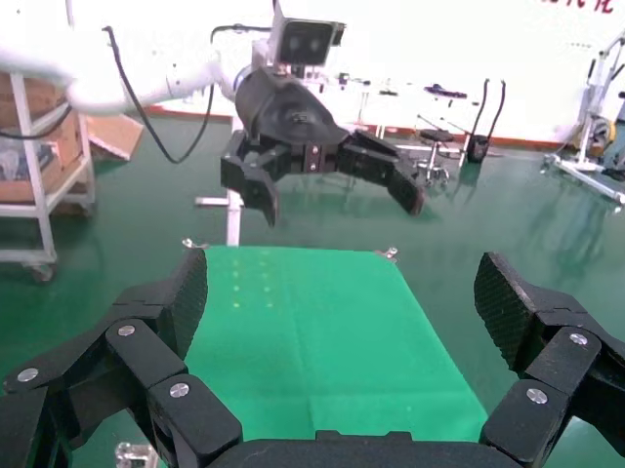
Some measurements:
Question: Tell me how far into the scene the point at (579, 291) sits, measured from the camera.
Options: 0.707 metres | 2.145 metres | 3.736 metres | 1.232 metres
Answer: 2.145 metres

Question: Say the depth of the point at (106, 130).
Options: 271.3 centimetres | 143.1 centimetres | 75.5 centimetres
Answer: 271.3 centimetres

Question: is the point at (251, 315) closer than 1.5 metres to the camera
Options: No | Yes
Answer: Yes

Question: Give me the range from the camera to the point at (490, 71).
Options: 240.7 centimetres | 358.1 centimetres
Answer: 358.1 centimetres

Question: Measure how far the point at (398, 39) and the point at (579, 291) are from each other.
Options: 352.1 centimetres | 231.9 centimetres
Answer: 231.9 centimetres

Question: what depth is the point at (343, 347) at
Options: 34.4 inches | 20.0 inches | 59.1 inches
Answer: 34.4 inches

